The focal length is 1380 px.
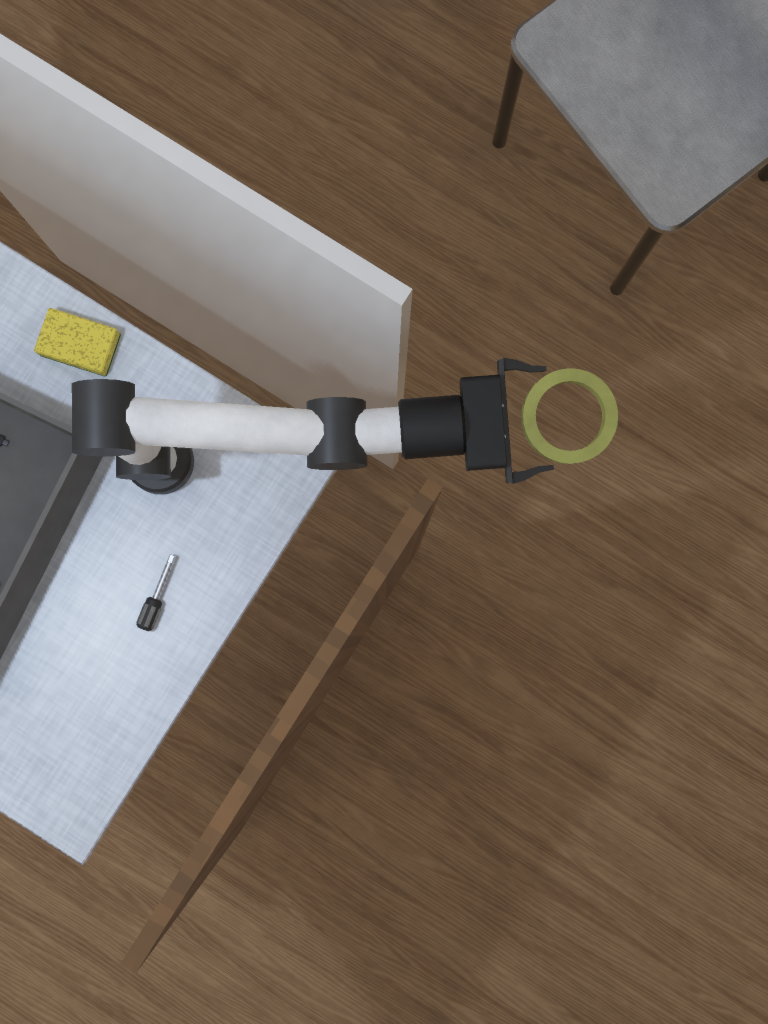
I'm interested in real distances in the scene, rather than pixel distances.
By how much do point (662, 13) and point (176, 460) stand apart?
1.201 m

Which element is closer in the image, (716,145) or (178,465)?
(178,465)

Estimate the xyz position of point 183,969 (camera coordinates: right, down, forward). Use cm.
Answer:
(-38.2, 87.2, 262.6)

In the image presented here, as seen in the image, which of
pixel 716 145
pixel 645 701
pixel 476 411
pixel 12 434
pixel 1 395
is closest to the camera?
pixel 476 411

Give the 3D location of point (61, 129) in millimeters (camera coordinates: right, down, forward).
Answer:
(-363, -431, 1553)

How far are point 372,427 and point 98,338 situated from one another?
48.5 centimetres

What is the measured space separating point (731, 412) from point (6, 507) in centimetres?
151.2

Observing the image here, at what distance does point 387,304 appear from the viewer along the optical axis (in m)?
1.405

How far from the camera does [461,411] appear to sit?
148.3cm

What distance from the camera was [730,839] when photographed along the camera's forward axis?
8.687 ft

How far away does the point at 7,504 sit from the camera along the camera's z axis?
5.893ft

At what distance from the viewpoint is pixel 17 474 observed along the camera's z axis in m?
1.800

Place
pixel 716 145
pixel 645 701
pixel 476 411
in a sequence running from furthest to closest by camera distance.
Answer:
pixel 645 701
pixel 716 145
pixel 476 411

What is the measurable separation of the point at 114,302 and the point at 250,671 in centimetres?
78.1

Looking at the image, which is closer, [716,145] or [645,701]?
[716,145]

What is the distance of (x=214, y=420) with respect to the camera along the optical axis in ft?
4.763

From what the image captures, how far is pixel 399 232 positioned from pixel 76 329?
43.57 inches

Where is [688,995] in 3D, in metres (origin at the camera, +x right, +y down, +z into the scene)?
(0.579, 0.920, 2.621)

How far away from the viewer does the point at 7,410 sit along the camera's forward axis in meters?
1.807

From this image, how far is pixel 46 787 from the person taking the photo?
1766 mm

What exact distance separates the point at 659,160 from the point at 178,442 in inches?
47.13

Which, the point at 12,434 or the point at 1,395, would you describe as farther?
the point at 12,434

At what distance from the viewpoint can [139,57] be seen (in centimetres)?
278.8
